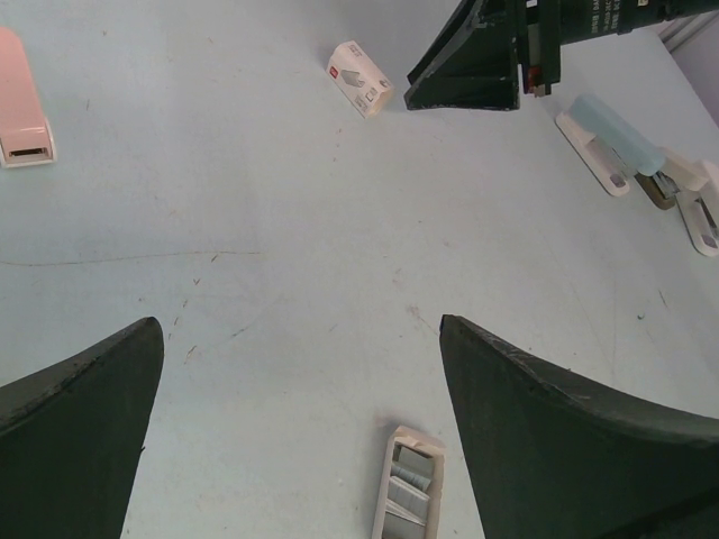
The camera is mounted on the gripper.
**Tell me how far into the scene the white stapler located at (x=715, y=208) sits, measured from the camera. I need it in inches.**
19 in.

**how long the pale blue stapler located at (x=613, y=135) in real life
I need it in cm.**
9 cm.

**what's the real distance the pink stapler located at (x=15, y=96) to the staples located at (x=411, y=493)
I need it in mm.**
295 mm.

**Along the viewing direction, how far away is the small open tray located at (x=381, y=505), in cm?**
25 cm.

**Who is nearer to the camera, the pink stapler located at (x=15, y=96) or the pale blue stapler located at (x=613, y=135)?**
The pink stapler.

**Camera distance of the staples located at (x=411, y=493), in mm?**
261 mm.

